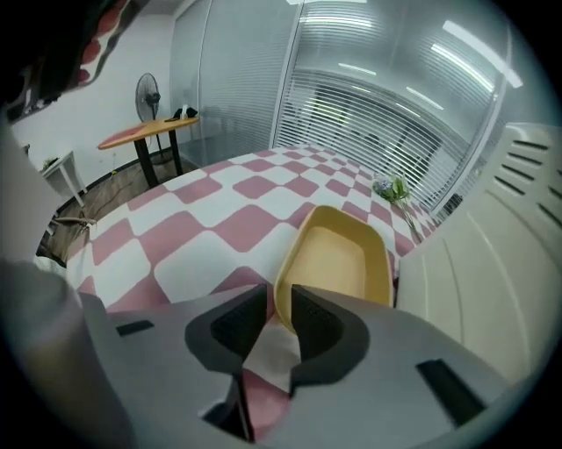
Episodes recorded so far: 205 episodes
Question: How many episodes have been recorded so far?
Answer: 205 episodes

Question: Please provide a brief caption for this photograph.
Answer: Gripper above a checkered tablecloth

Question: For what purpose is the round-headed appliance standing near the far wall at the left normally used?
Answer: Circulating air to cool a room

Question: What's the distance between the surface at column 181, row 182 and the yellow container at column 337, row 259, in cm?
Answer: 31.4

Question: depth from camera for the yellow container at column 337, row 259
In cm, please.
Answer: 16.6

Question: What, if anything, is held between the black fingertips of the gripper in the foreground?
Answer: The gripper does not appear to be holding anything between its fingertips.

